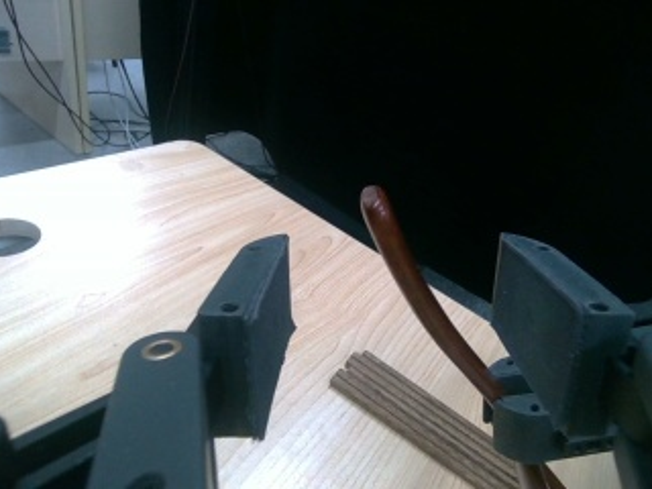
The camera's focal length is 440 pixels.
Query: Range to pixel (109, 292) (inches)? Digits only.
Result: 13.3
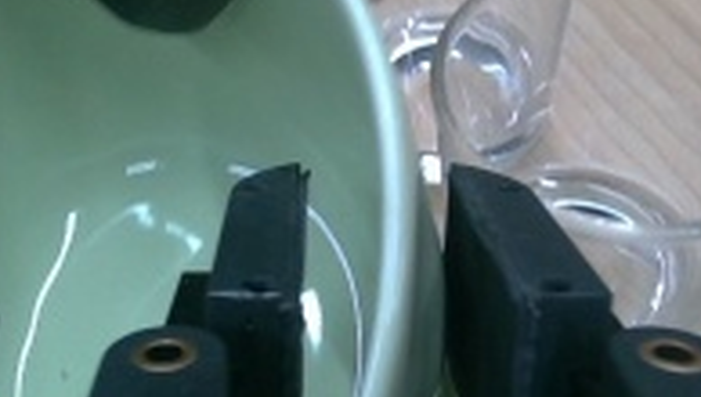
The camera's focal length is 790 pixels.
Query: Range to pixel (558, 30) (inches)? Digits only.
Result: 8.3
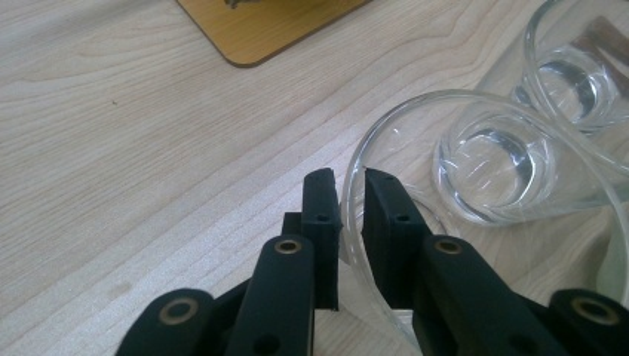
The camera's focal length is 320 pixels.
Query: Range to pixel (21, 322) (inches)? Digits only.
Result: 5.2
